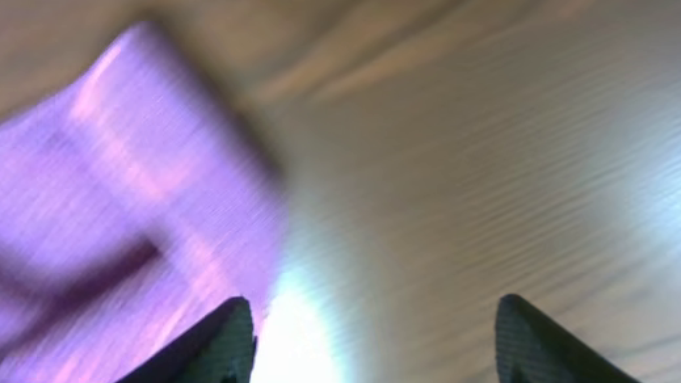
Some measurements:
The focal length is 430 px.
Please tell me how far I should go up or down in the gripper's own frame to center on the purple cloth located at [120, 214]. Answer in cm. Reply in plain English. For the arm to point straight at the purple cloth located at [120, 214], its up/down shift in the gripper's frame is 2.3cm down.
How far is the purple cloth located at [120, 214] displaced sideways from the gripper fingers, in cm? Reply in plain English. Centering the tool tip on the purple cloth located at [120, 214] calls for a sideways translation of 10.9cm left.
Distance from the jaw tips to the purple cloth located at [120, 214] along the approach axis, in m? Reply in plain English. The remaining forward travel before the fingers are even with the purple cloth located at [120, 214] is 0.088m.
